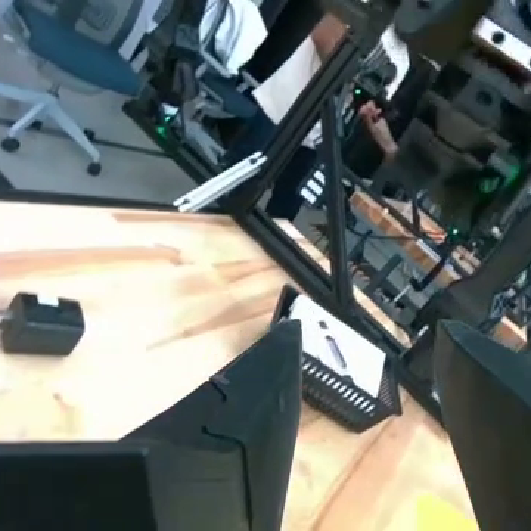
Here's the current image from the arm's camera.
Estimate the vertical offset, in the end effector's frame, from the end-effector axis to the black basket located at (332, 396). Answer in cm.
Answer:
Move the gripper 23 centimeters down.
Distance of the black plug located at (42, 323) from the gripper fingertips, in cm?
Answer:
My estimate: 27 centimeters.
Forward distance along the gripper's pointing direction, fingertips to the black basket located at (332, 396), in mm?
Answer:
About 292 millimeters, forward only.
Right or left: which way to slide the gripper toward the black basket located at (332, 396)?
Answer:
My answer: left.
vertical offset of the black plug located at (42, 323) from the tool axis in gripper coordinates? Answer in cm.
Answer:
Go 9 centimeters down.
